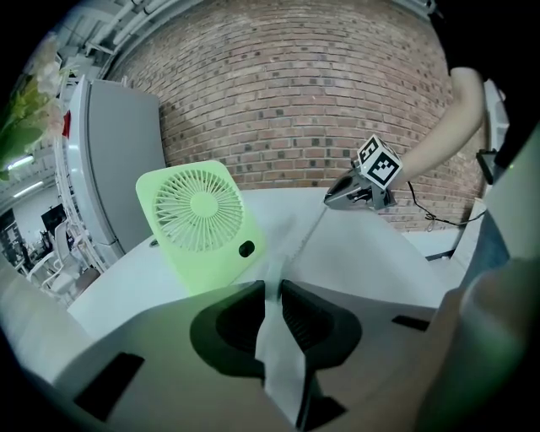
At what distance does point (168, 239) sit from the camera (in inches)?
4.26

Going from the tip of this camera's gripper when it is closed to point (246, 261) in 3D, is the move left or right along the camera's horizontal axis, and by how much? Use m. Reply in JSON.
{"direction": "left", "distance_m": 0.041}

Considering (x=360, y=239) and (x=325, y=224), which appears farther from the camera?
(x=325, y=224)

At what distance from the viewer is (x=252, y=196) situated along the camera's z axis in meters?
0.530

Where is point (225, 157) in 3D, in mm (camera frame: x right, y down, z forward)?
(-282, -370, 713)

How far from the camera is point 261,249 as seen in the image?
0.187 meters

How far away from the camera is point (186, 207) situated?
13.1 centimetres

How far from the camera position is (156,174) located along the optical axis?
4.54 inches

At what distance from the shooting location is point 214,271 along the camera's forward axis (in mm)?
130

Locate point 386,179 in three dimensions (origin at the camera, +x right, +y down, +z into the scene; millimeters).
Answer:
(222, -75, 192)

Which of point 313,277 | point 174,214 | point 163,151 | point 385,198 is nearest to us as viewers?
point 174,214

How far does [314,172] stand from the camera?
693 mm

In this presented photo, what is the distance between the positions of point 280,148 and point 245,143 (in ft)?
0.680

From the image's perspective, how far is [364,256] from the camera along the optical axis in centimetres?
16.4

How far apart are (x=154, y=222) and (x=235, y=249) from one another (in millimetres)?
98

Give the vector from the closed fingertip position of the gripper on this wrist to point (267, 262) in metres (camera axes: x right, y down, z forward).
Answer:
(-0.015, 0.011, 0.067)

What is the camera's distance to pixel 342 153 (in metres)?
0.622

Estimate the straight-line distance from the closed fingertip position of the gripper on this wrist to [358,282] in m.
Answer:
0.100

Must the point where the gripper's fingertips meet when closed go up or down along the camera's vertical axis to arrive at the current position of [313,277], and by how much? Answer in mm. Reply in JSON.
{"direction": "down", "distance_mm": 20}

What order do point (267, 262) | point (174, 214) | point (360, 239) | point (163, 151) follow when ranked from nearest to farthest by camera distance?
1. point (174, 214)
2. point (267, 262)
3. point (360, 239)
4. point (163, 151)

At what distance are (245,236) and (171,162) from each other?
3.303 ft

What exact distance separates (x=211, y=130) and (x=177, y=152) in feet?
1.023

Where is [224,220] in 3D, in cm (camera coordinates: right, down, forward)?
(-6.2, 0.4, 16.0)

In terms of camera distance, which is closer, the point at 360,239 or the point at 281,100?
the point at 360,239

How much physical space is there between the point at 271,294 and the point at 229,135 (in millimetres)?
819

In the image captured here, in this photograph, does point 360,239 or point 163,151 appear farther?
point 163,151

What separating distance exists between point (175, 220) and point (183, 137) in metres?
0.918
